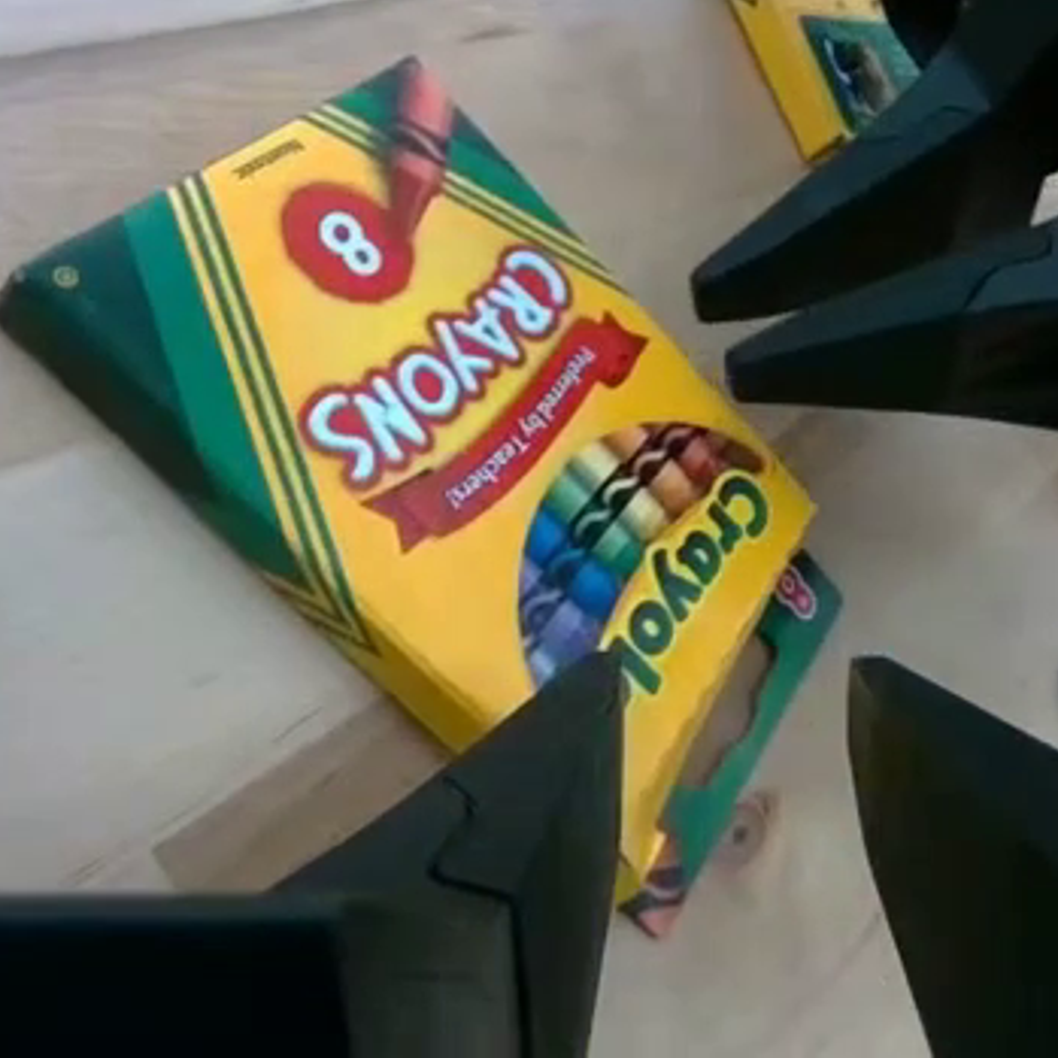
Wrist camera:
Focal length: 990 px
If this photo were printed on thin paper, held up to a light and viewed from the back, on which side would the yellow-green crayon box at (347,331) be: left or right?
Right.
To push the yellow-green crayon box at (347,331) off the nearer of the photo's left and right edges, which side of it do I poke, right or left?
Right.
